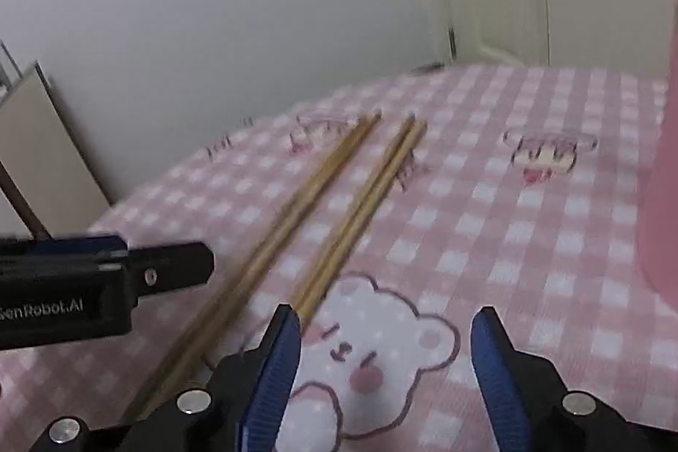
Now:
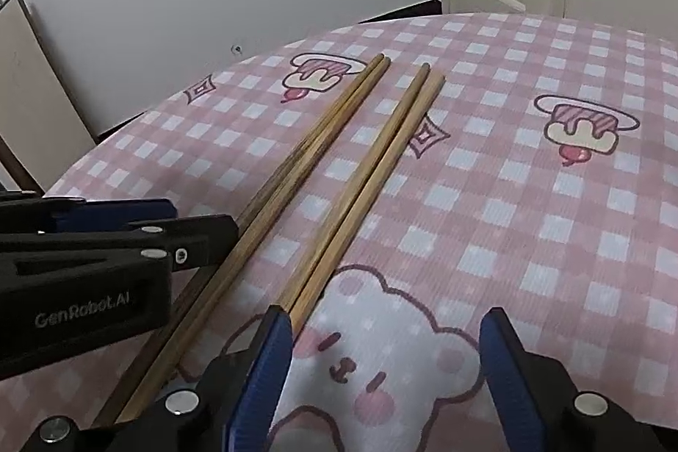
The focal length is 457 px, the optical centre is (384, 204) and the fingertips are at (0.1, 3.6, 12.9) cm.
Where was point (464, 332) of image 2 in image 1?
[441, 317]
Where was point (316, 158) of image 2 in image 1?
[318, 195]
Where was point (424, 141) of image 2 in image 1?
[409, 175]
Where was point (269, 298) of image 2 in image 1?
[279, 301]
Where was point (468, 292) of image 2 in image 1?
[444, 286]
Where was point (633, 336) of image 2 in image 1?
[588, 311]
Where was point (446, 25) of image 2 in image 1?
[430, 81]
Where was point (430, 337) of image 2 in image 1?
[413, 322]
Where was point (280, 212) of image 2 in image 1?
[289, 237]
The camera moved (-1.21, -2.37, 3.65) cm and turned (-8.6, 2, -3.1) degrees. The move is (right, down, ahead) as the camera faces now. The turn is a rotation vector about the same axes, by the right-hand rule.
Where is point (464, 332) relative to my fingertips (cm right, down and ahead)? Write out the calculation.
Match in image 1: (441, 317)
Lens distortion: small
With the camera's turn undone = (441, 317) rotated by (8.6, -2, 3.1) degrees = (419, 248)
Parallax in y = 248 − 332 = -84 px
Pixels from centre = 248 − 204 = 44 px
Depth = (focal length × move down − pixels from centre × move ahead) / parallax = (457 × (-2.37) − 44 × 3.65) / (-84) = (-1083.09 − 160.6) / (-84) = -1243.69 / (-84) = 14.8 cm
Right of the camera ≈ 2.7 cm
Down from the camera ≈ 4.3 cm
Offset = (right, down, depth) − fingertips = (2.7, 4.3, 14.8) − (0.1, 3.6, 12.9) = (2.6, 0.7, 1.9) cm
Between the fingers? no
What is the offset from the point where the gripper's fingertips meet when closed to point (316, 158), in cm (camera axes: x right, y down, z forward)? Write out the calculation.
Match in image 1: (318, 195)
Lens distortion: small
With the camera's turn undone = (318, 195) rotated by (8.6, -2, 3.1) degrees = (303, 121)
Parallax in y = 121 − 158 = -37 px
Pixels from centre = 121 − 204 = -83 px
Depth = (focal length × move down − pixels from centre × move ahead) / parallax = (457 × (-2.37) − (-83) × 3.65) / (-37) = (-1083.09 − (-302.95)) / (-37) = -780.14 / (-37) = 21.1 cm
Right of the camera = (x − centre x) × depth / focal length = (316 − 384) × 21.1 / 457 = -3.1 cm
Down from the camera = (y − centre y) × depth / focal length = (158 − 204) × 21.1 / 457 = -2.1 cm
Offset = (right, down, depth) − fingertips = (-3.1, -2.1, 21.1) − (0.1, 3.6, 12.9) = (-3.2, -5.7, 8.2) cm
Between the fingers? no
